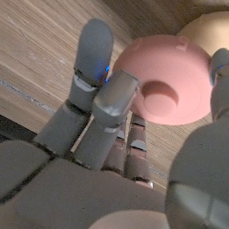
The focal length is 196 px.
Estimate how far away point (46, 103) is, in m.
0.433
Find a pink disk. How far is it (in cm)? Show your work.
Location: (166, 89)
Edges: (162, 35), (162, 124)
Apparent span = 124 − 35 = 89 px
Actual span ≈ 5.8 cm
Distance = focal length × actual span / apparent span = 196 × 5.8 / 89 = 12.8 cm
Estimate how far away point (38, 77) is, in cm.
35.3
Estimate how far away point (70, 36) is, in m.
0.241
